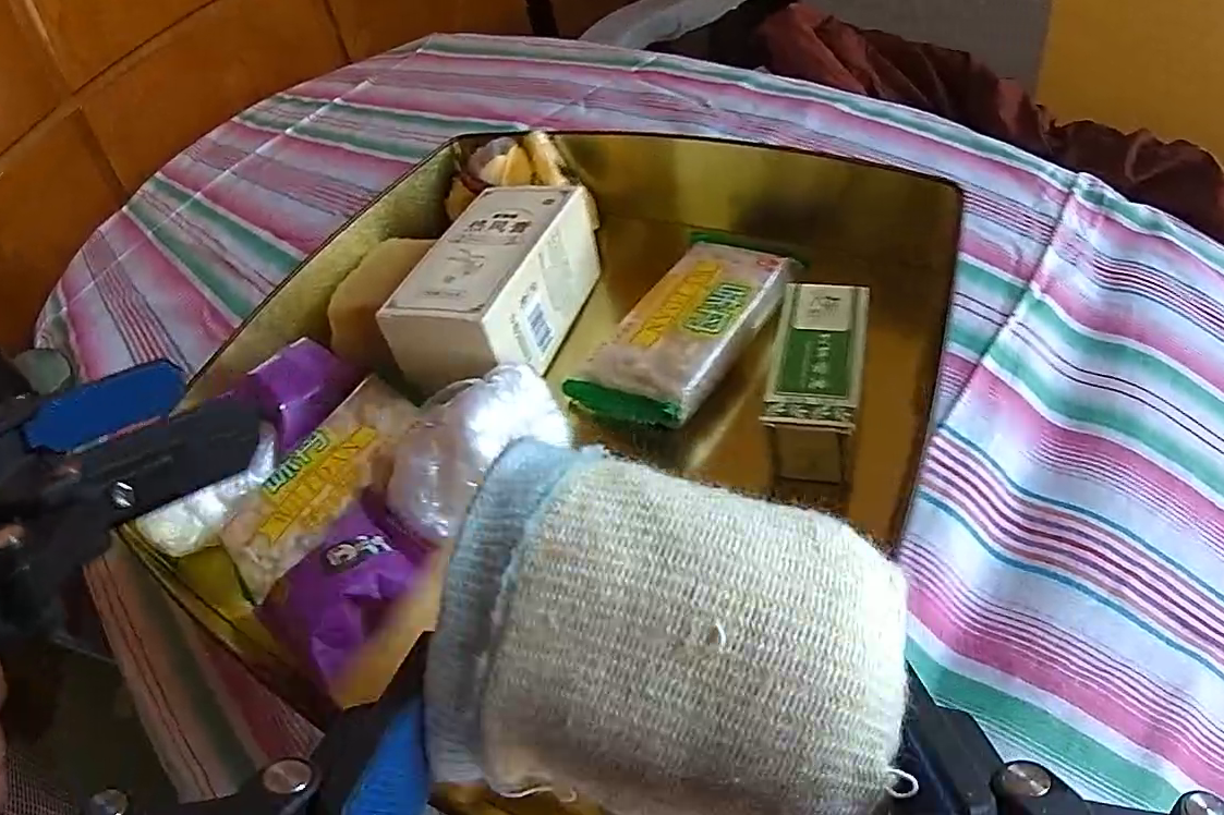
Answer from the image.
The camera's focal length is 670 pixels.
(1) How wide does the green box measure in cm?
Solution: Probably around 3.1 cm.
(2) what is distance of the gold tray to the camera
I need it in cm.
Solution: I'd say 27.7 cm.
